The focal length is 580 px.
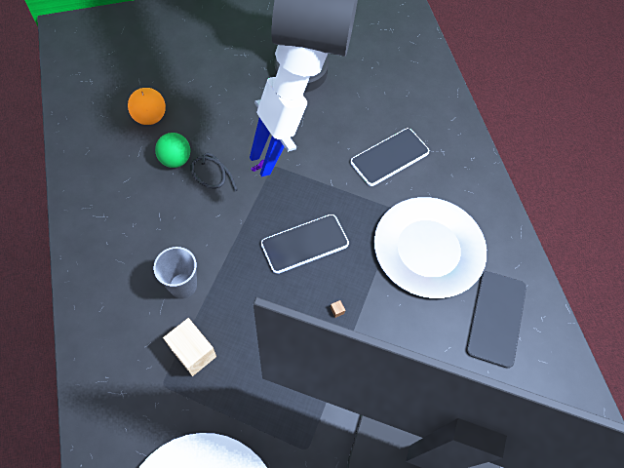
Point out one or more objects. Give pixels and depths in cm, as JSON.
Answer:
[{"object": "block", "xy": [190, 346], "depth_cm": 90.6}, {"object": "ball", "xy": [173, 150], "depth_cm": 106.4}, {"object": "phone", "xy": [304, 244], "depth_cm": 104.9}]

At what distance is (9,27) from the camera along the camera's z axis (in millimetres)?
2326

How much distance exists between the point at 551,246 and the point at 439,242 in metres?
1.09

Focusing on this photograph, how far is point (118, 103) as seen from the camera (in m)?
1.18

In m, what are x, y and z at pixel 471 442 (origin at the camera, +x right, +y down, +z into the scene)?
(0.176, 0.230, 0.653)

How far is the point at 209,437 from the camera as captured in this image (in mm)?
887

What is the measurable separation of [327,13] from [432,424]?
52.1 cm

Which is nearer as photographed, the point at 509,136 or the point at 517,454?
the point at 517,454

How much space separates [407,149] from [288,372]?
0.57 m

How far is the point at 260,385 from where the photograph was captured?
37.08 inches

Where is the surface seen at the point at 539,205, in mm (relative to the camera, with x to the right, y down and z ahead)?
(790, -100, 2068)

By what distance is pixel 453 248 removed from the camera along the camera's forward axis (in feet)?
3.50

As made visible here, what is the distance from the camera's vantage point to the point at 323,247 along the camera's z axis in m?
1.05

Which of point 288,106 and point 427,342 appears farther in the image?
point 427,342

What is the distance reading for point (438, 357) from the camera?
0.98 m

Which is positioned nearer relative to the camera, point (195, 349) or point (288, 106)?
point (288, 106)

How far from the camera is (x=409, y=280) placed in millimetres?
1026

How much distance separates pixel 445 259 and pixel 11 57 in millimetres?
2029
